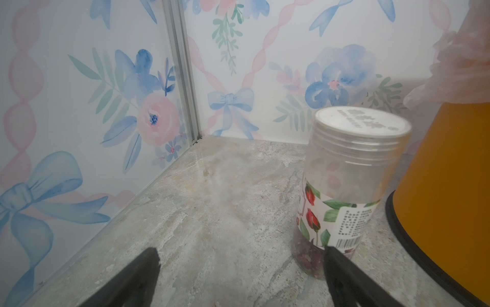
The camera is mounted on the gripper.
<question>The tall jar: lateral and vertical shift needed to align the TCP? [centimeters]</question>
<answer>7.7 centimeters to the right and 4.8 centimeters up to line up with the tall jar.</answer>
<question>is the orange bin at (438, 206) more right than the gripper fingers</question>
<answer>yes</answer>
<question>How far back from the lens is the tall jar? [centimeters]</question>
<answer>Roughly 11.1 centimeters from the viewpoint.</answer>
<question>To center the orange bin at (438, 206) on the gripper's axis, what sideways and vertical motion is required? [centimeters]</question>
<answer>In the tool frame, pointing the fingers straight at the orange bin at (438, 206) calls for a shift of 21.3 centimeters to the right and 4.0 centimeters down.</answer>
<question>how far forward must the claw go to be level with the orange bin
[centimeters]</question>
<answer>Close to 8.0 centimeters.</answer>
